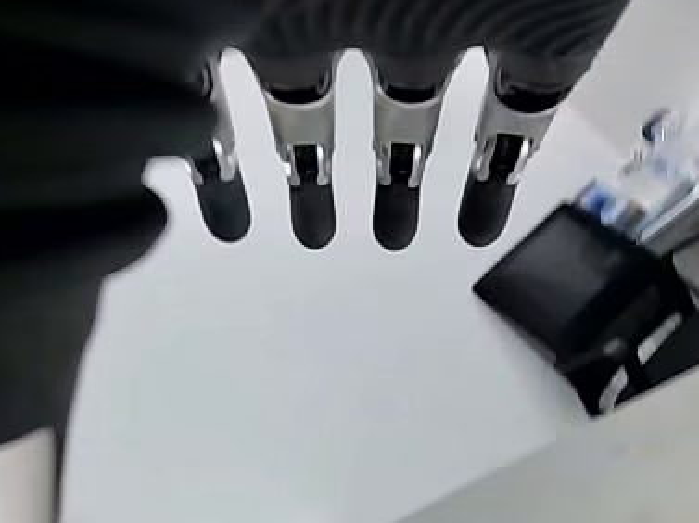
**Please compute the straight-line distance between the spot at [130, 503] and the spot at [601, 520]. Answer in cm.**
71.8 cm

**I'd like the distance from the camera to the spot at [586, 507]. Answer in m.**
0.395 m

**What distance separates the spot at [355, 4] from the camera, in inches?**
3.1 in

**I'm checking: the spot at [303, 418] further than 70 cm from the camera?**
yes

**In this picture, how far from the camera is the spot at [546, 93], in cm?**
12.7 cm

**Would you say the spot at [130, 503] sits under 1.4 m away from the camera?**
yes

